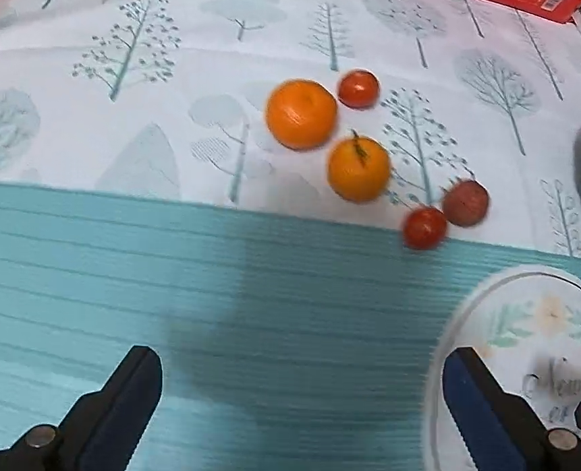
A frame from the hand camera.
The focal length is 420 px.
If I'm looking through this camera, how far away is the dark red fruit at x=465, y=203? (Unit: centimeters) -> 24.8 centimeters
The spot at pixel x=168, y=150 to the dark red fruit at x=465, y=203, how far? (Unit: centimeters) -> 19.4 centimeters
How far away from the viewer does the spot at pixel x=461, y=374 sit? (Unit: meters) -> 0.101 meters
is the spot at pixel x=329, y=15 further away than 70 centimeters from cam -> no
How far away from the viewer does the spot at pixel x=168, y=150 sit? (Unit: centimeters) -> 25.8 centimeters
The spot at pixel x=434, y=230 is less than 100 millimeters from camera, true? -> no
